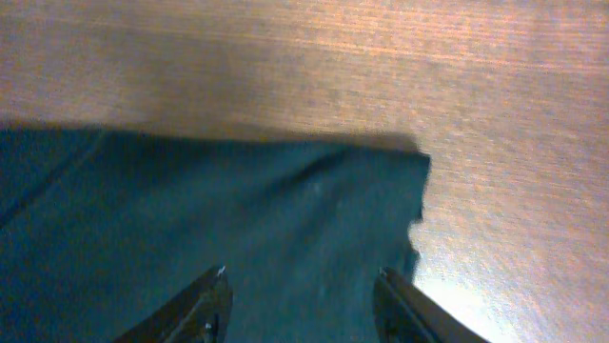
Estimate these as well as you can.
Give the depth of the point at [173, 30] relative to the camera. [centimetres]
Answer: 19.9
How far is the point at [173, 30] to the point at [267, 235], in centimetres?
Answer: 14.5
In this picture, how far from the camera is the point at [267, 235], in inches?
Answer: 7.3
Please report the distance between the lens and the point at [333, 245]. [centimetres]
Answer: 18.3
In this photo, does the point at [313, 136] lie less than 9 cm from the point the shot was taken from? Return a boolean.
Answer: False
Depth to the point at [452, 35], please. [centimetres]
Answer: 18.6
